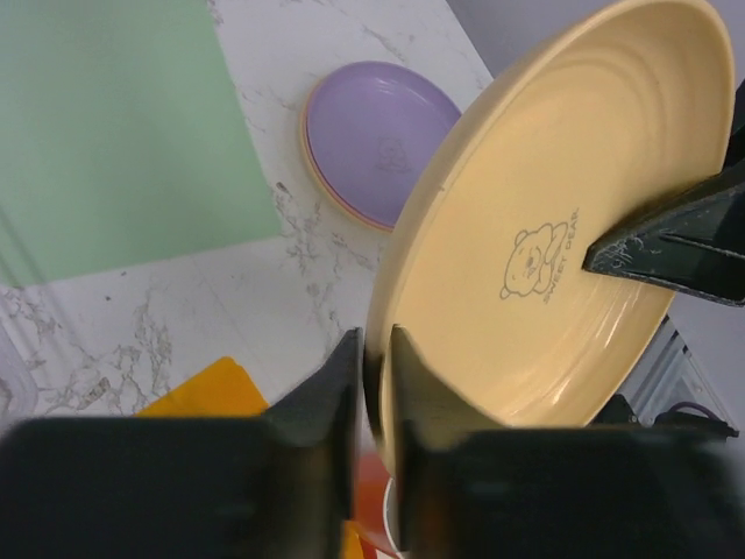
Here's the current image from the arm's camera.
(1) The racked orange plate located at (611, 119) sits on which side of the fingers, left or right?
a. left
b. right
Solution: b.
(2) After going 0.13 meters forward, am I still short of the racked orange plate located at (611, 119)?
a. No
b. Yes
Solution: a.
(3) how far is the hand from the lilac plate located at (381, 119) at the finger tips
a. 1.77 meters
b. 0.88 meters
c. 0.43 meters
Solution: c.
